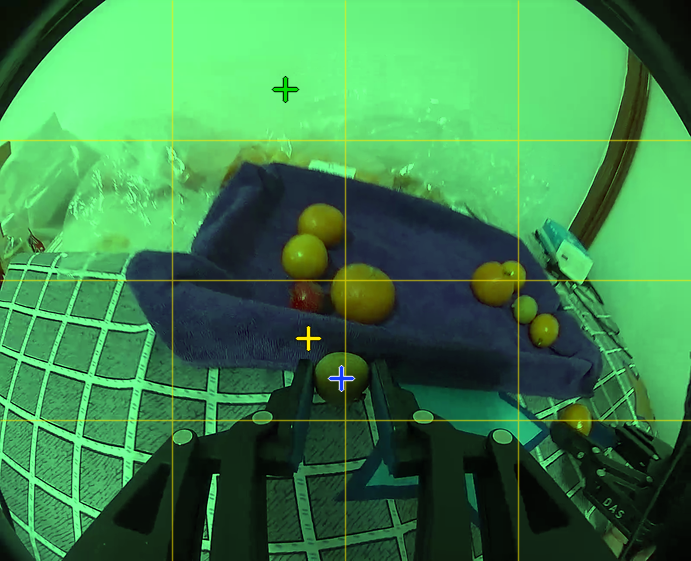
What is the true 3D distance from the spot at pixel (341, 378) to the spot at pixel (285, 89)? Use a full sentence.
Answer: distance from the spot at pixel (341, 378) to the spot at pixel (285, 89) is roughly 39.0cm
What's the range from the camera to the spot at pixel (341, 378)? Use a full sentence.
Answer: Judging by eye, the spot at pixel (341, 378) is 11.0cm from the camera.
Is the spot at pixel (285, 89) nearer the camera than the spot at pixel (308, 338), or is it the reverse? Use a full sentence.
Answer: The spot at pixel (285, 89) and the spot at pixel (308, 338) differ in depth, and the closer of them is the spot at pixel (308, 338).
